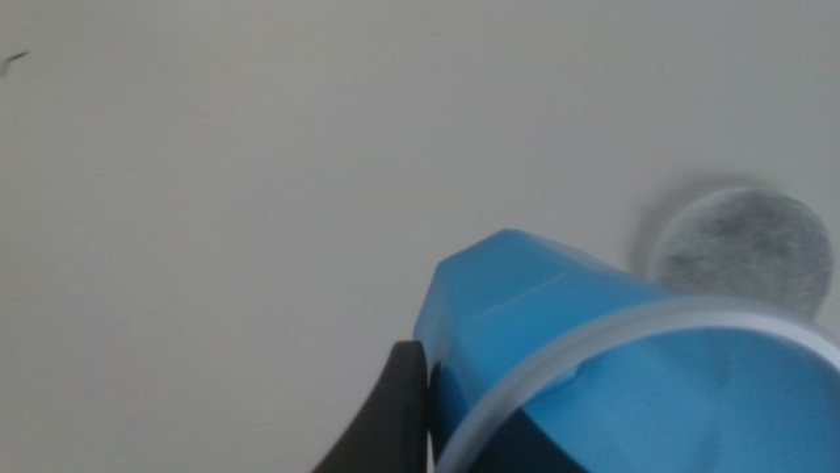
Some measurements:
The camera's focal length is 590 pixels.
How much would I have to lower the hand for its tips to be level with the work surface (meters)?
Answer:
0.168m.
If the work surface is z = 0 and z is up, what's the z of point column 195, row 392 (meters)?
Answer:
0.000m.
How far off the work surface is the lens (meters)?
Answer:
0.284m.
